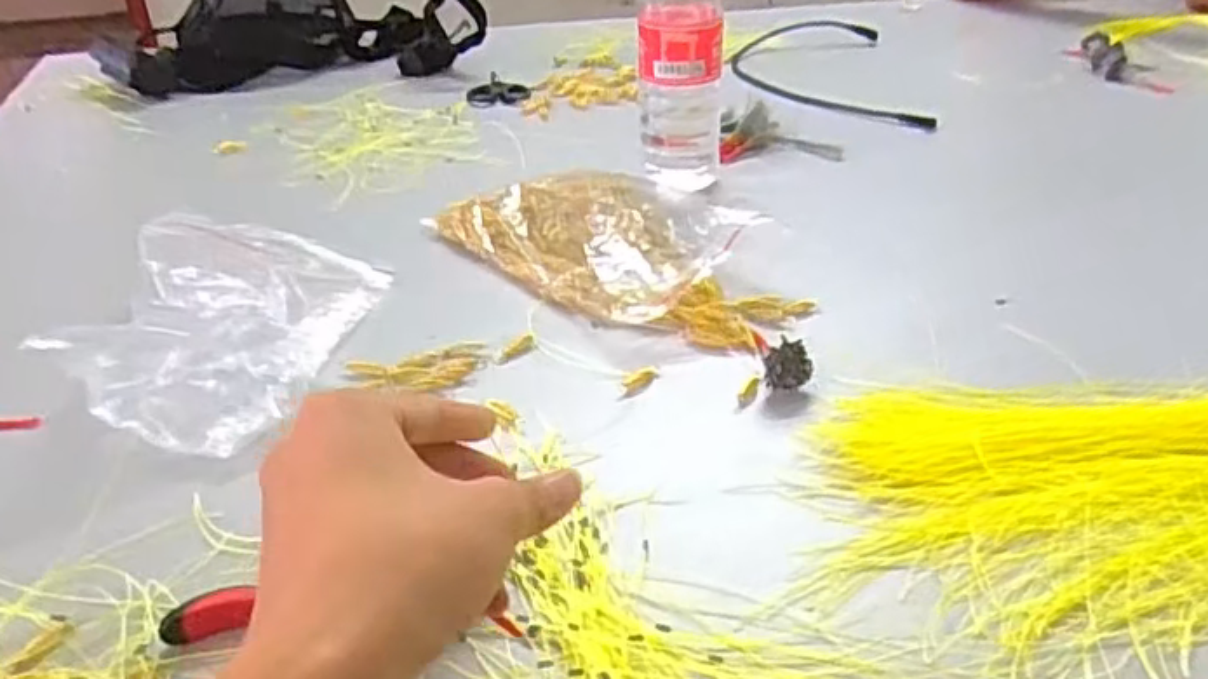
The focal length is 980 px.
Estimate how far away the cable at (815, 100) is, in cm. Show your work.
Edges: (735, 75), (935, 118)
Physical size ≈ 20.9 cm
Apparent size = sqrt((935 - 735)^2 + (118 - 75)^2) = 205 px
Depth = focal length * physical size / apparent size = 980 * 20.9 / 205 = 99.9 cm
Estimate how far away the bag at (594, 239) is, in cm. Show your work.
Edges: (427, 222), (763, 217)
Physical size ≈ 22.2 cm
Apparent size = sqrt((763 - 427)^2 + (222 - 217)^2) = 336 px
Depth = focal length * physical size / apparent size = 980 * 22.2 / 336 = 64.8 cm
